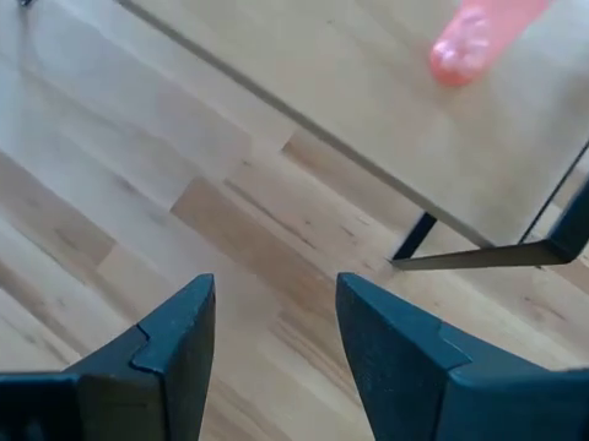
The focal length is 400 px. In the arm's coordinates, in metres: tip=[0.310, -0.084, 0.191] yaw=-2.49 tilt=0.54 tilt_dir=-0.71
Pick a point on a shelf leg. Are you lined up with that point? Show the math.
Shelf leg: pixel (482, 256)
Where the gripper would land: (290, 289)
Gap right in the picture ≈ 0.083 m
Gap up in the picture ≈ 0.013 m
Picture right, in the arm's axes = (cos(yaw), sin(yaw)) = (cos(-2.49), sin(-2.49)) = (-0.795, -0.606)
Picture up, in the arm's axes = (-sin(yaw), cos(yaw)) = (0.606, -0.795)
Move = gap right * picture right + gap up * picture up = 0.083 * (-0.795, -0.606) + 0.013 * (0.606, -0.795) = (-0.058, -0.061) m
Target = tip + move = (0.310, -0.084) + (-0.058, -0.061) = (0.252, -0.145) m
Length of the move = sqrt((-0.058)^2 + (-0.061)^2) = 0.084 m
Lined up (within 0.02 m)? 0.084 >= 0.02, so no
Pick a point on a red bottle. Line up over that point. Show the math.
Red bottle: pixel (469, 36)
Where the gripper would land: (290, 289)
Gap right in the picture ≈ 0.075 m
Gap up in the picture ≈ 0.100 m
Picture right, in the arm's axes = (cos(yaw), sin(yaw)) = (cos(-2.49), sin(-2.49)) = (-0.795, -0.606)
Picture up, in the arm's axes = (-sin(yaw), cos(yaw)) = (0.606, -0.795)
Move = gap right * picture right + gap up * picture up = 0.075 * (-0.795, -0.606) + 0.100 * (0.606, -0.795) = (0.001, -0.125) m
Target = tip + move = (0.310, -0.084) + (0.001, -0.125) = (0.311, -0.209) m
Length of the move = sqrt(0.001^2 + (-0.125)^2) = 0.125 m
Lined up already (within 0.02 m)? 0.125 >= 0.02, so no
